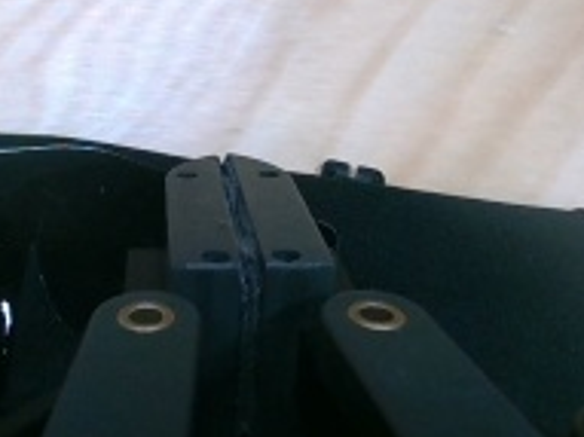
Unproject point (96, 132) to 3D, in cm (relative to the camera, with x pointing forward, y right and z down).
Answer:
(11.7, -3.6, -1.6)

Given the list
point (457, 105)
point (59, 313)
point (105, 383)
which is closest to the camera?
point (105, 383)

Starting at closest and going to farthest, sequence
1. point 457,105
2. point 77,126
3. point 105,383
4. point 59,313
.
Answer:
point 105,383 < point 59,313 < point 77,126 < point 457,105

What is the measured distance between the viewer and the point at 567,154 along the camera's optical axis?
0.140m

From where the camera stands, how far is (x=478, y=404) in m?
0.065

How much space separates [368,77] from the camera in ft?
0.444

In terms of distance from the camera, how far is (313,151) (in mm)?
126

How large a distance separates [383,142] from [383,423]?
76mm

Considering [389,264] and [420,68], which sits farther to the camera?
[420,68]

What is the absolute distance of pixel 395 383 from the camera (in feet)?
0.220

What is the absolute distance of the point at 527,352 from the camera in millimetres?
104

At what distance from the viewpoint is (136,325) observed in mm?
72

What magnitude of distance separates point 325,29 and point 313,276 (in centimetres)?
7.1

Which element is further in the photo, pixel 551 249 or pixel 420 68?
pixel 420 68

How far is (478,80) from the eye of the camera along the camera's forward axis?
5.54 inches

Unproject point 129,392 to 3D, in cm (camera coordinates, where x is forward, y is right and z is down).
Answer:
(6.1, -1.5, 1.7)

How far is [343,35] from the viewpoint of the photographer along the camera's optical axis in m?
0.138

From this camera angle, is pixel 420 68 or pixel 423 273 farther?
pixel 420 68

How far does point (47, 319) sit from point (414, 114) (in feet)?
0.263

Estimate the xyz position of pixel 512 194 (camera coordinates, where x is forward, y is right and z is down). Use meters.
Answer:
(0.133, 0.040, -0.005)

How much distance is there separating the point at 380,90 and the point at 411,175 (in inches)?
0.73
